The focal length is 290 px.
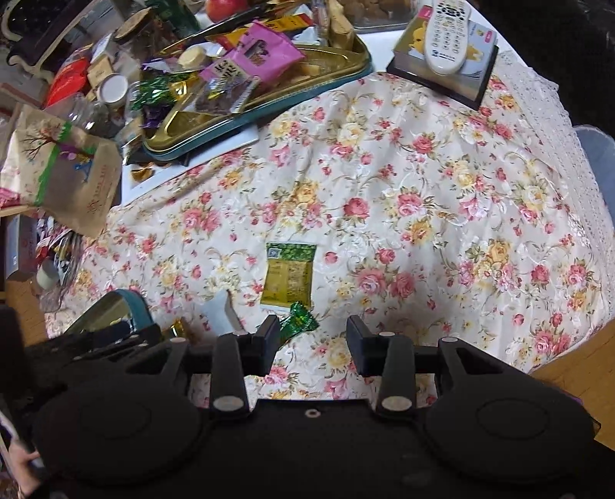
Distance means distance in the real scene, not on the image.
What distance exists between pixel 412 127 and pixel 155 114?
30.0 centimetres

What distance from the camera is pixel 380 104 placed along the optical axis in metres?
0.28

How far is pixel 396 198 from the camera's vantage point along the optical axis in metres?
0.28

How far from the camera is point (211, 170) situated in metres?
0.31

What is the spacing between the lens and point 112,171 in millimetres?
336

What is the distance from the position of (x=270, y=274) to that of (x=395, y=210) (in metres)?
0.14

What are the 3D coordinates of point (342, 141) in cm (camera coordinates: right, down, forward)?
(3.0, -11.9, 29.1)

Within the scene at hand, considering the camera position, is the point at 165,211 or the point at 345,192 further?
the point at 165,211

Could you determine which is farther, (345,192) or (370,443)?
(345,192)

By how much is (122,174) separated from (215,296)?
0.25 metres

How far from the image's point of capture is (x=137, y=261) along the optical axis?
33.6cm

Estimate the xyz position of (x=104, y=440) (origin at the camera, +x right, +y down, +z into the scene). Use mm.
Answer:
(-41, 37, 35)

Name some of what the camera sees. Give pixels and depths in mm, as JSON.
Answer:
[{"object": "remote control", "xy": [447, 34], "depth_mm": 223}, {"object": "white packet", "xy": [223, 313], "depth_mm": 281}, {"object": "yellow-green packet", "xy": [290, 275], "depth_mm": 276}, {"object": "green candy", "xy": [302, 320], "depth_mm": 273}, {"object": "brown paper bag", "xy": [77, 172], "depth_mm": 293}]

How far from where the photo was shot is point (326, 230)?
0.28 meters

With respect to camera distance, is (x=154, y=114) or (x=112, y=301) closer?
(x=154, y=114)

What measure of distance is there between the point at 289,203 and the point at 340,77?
15.6cm

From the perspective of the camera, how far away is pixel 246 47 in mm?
251

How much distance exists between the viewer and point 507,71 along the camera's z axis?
25.9 centimetres
